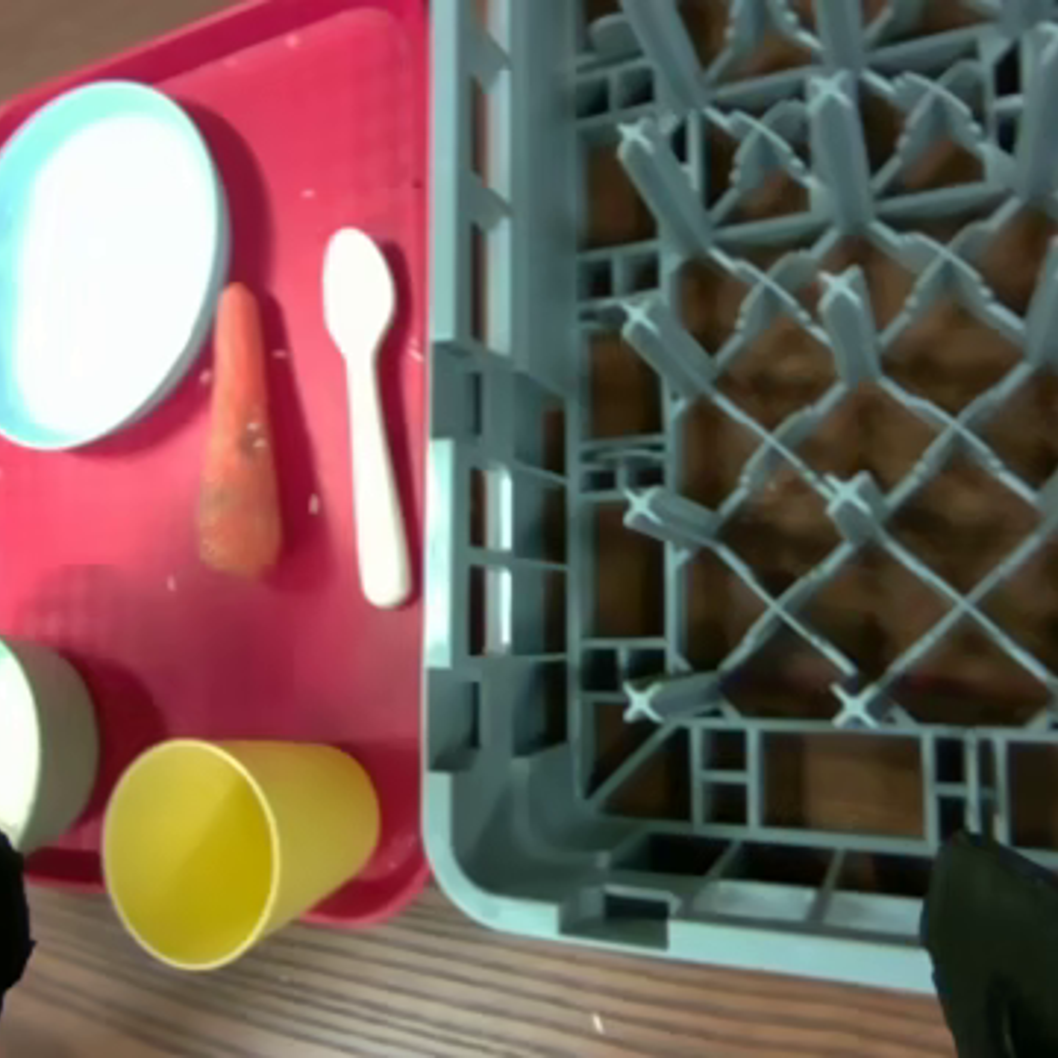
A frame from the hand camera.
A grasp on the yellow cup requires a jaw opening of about 9.5 cm.
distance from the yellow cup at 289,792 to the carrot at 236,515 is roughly 11.9 cm
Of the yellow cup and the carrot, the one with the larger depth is the carrot.
